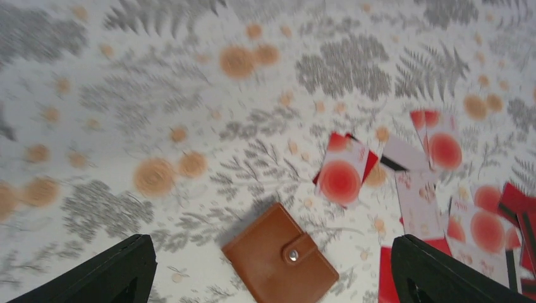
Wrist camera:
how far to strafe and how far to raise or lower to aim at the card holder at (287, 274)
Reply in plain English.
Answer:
1.5 cm to the right and 16.0 cm down in the tool frame.
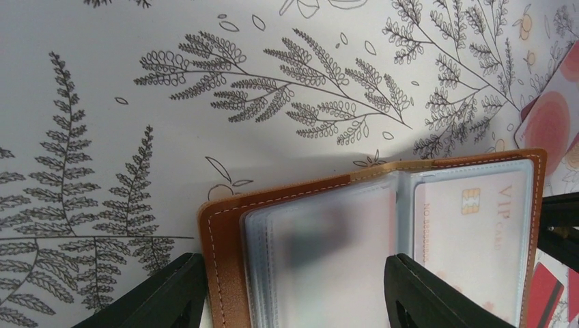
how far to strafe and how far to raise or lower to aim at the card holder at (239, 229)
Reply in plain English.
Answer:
1.8 cm to the left and 1.1 cm up in the tool frame.
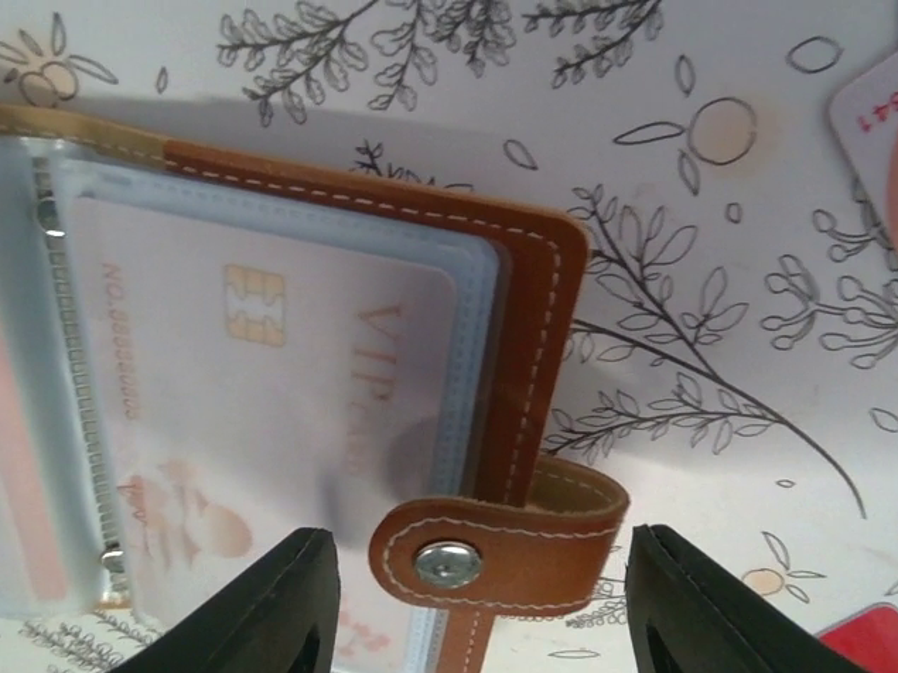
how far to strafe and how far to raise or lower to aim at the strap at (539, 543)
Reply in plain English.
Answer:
0.7 cm to the right and 1.1 cm up in the tool frame.
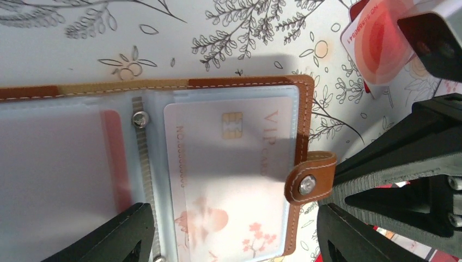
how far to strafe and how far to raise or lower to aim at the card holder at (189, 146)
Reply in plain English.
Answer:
1.9 cm to the left and 2.6 cm up in the tool frame.
